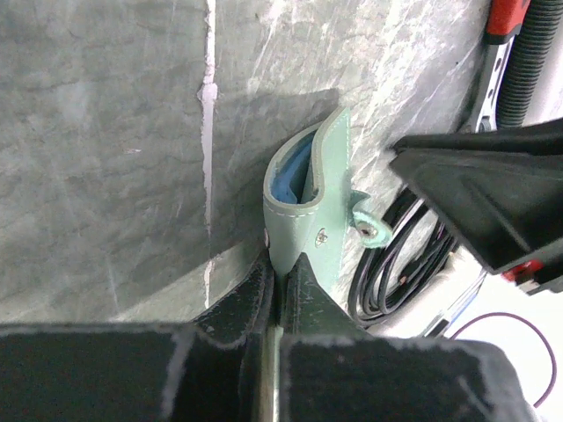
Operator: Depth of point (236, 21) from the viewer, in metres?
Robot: 0.110m
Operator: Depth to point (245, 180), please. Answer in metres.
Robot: 0.143m
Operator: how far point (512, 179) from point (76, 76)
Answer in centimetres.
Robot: 17.7cm
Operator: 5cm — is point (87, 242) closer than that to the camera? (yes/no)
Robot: no
